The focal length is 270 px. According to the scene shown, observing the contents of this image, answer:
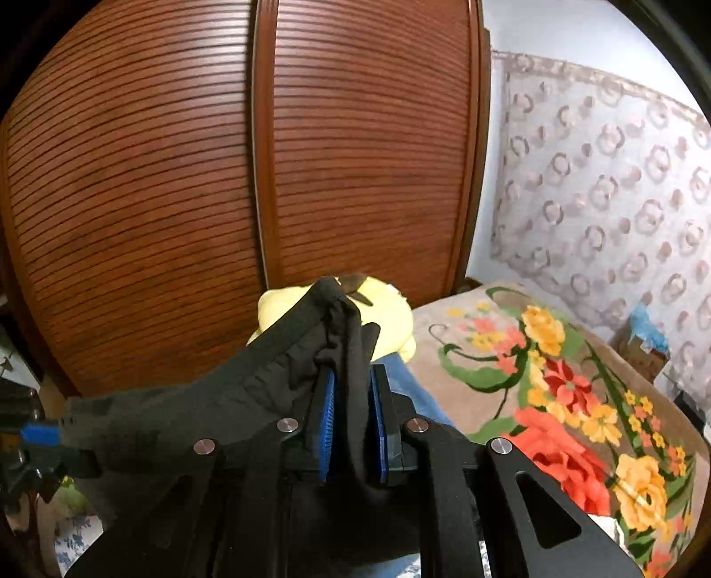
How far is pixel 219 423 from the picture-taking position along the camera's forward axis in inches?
5.92

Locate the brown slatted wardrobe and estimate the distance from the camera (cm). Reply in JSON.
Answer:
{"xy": [156, 178], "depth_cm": 42.2}

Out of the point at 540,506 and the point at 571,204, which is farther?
the point at 571,204

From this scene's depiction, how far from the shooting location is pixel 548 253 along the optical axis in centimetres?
145.7

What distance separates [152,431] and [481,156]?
1.17 meters

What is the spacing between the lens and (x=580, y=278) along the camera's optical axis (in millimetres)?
1287

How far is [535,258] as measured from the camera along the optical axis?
5.093ft

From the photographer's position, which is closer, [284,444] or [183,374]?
[284,444]

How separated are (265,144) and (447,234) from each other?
0.72m

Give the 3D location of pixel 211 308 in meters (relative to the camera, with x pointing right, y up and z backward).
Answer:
(-0.352, -0.003, -0.646)

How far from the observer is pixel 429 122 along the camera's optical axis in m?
0.68

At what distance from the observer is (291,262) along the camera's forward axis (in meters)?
0.68

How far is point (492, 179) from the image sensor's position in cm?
165.0

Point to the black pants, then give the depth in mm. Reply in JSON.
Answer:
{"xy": [199, 400], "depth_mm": 160}

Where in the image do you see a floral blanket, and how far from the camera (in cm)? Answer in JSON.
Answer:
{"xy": [556, 400], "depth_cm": 59.4}

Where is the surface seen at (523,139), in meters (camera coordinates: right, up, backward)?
(1.110, 1.087, -1.324)

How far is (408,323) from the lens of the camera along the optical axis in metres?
0.68

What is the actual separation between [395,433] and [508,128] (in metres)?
2.07

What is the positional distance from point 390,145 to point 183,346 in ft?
2.51
